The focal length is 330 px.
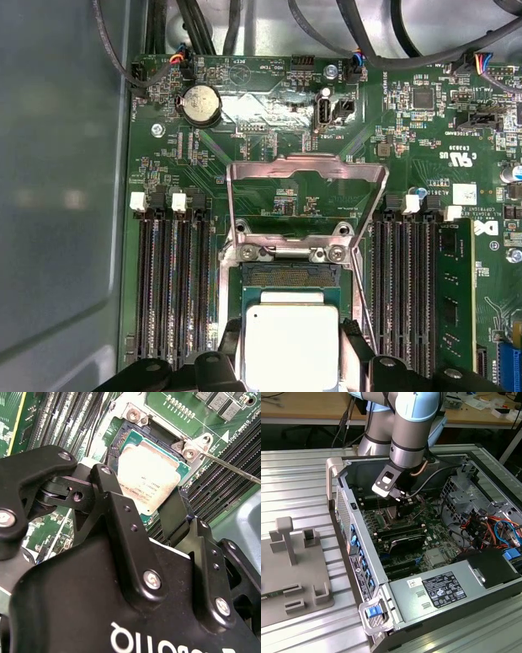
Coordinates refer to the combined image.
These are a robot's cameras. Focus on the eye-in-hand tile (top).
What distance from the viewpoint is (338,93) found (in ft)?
0.612

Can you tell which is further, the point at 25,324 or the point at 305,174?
the point at 305,174

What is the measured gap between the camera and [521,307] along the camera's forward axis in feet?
0.582

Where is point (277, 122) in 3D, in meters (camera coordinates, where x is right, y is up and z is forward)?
(0.009, 0.040, 0.185)

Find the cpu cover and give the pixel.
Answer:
[344,168]

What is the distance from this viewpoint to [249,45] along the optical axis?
204mm

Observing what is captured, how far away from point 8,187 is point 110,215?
7.1 centimetres

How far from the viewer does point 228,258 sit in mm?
176

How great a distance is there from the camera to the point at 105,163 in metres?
0.162

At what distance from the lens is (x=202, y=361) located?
0.348 feet

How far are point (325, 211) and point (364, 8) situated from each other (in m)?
0.128

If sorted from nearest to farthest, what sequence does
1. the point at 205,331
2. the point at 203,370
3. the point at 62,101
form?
the point at 203,370 → the point at 62,101 → the point at 205,331

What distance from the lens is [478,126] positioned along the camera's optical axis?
0.606 feet

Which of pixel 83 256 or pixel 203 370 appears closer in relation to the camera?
pixel 203 370

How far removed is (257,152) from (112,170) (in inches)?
3.01

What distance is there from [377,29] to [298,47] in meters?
0.050

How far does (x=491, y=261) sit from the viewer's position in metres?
0.179

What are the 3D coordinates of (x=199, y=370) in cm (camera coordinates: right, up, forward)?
(-1.9, -5.3, 9.9)
